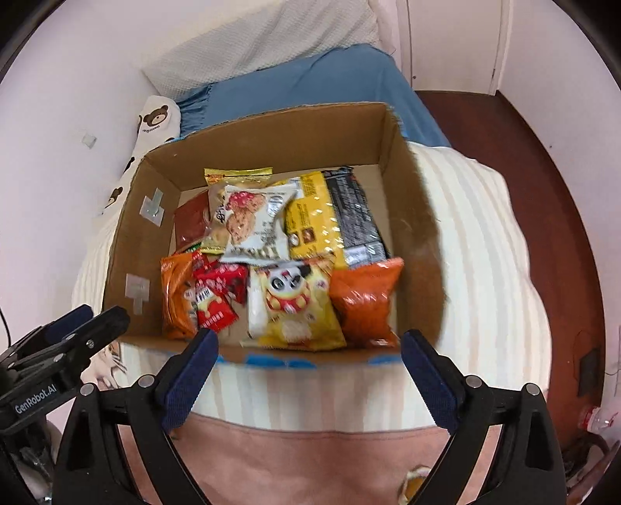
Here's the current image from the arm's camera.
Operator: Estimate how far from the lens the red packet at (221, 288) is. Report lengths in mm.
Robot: approximately 261 millimetres
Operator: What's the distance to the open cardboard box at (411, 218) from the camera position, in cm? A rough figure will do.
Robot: approximately 20 centimetres
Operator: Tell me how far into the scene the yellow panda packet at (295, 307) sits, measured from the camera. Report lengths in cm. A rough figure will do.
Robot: approximately 21 centimetres
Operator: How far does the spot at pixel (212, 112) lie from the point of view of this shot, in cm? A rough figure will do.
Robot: approximately 105 centimetres
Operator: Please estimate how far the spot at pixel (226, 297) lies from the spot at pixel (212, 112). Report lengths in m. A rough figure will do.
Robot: approximately 1.22 metres
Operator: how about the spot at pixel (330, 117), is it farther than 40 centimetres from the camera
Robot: no
